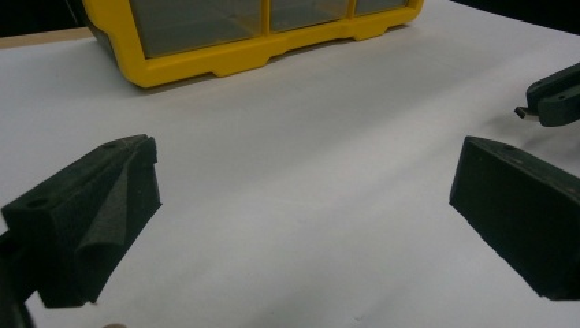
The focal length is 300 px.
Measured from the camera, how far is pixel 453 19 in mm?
465

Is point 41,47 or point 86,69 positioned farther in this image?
point 41,47

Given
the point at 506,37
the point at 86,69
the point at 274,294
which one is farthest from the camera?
the point at 506,37

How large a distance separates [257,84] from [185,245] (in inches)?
6.79

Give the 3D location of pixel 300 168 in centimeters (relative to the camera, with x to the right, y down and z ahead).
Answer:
(0.8, 0.3, 19.4)

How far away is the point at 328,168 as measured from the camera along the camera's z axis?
196 mm

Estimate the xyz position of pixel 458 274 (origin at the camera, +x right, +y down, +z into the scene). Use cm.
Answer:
(8.4, 5.5, 14.5)

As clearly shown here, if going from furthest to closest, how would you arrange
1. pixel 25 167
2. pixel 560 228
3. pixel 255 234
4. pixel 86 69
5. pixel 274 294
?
pixel 86 69
pixel 25 167
pixel 255 234
pixel 274 294
pixel 560 228

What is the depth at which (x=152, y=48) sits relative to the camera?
0.760ft

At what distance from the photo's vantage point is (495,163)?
74 mm

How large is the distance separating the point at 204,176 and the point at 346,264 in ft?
0.322

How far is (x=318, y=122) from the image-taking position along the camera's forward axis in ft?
0.771

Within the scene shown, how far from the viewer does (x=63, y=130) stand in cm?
20.6

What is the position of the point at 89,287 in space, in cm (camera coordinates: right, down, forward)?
(-4.2, 2.6, 6.1)

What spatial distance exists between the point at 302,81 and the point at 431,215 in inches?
6.70

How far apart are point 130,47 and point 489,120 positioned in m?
0.296

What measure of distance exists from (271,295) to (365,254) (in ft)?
0.170

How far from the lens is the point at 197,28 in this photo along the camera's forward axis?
0.809 ft

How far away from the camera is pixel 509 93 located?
29.4 centimetres

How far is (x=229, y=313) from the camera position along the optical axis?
12.4 centimetres

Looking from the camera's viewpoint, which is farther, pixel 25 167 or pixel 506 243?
pixel 25 167

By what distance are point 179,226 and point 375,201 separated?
0.366 feet

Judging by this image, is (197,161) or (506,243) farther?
(197,161)
